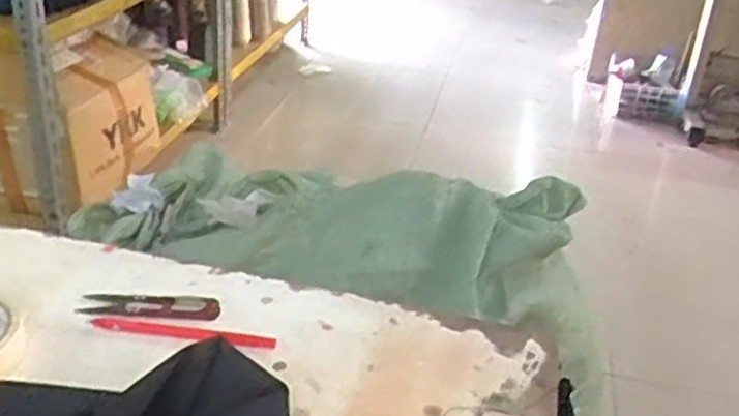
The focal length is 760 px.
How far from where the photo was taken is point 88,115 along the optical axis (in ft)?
5.386

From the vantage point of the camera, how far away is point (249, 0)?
2597 millimetres

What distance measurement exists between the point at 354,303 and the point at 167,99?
1.610 m

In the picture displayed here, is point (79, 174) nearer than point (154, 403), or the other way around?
point (154, 403)

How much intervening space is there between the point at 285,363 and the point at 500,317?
0.257 m

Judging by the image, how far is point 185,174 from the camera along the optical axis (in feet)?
2.762

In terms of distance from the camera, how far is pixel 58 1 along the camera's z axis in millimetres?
1540

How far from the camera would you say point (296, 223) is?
2.392 ft

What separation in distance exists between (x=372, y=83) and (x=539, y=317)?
5.724 ft

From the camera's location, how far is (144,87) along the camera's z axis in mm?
1918

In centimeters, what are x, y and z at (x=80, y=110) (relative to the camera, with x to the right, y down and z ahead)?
(-61.2, -20.7, 161.4)

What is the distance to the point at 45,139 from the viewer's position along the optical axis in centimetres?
152.9

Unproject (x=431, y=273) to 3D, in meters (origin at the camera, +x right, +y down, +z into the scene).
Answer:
(0.058, 0.062, 0.723)

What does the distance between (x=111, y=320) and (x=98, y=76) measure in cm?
128.5

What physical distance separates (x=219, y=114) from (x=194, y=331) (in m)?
1.992

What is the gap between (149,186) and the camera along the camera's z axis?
80.4cm

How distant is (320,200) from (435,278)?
0.444 ft

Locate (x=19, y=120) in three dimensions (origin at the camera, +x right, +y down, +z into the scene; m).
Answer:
(-0.705, -0.176, 1.533)

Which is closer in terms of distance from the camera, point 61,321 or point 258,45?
point 61,321

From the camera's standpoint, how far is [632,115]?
2757mm

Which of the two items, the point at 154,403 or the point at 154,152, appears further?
the point at 154,152

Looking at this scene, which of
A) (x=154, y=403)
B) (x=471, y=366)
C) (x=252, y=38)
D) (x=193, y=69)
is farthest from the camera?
(x=252, y=38)

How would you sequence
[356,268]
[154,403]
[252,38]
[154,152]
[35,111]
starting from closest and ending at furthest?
[154,403], [356,268], [35,111], [154,152], [252,38]
